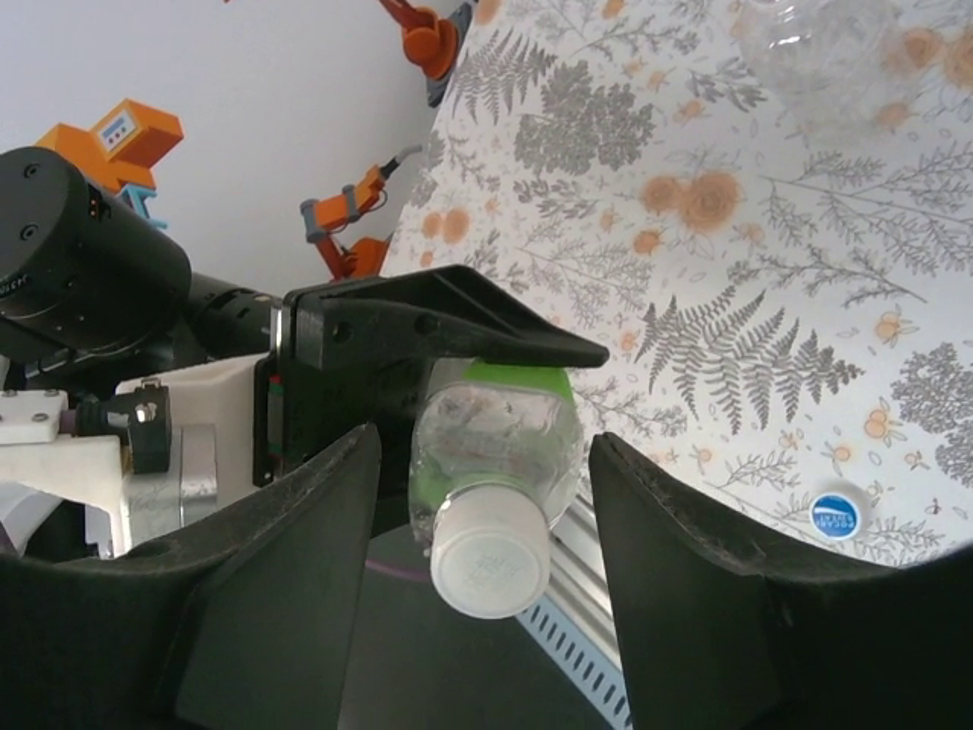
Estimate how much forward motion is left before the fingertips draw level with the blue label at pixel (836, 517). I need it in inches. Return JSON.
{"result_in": 3.3}
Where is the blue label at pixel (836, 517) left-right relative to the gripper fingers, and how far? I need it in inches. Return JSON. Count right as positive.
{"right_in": 8.5}
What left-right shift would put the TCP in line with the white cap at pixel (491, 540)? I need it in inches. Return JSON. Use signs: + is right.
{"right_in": 0.1}
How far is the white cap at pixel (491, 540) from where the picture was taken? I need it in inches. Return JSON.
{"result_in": 6.0}
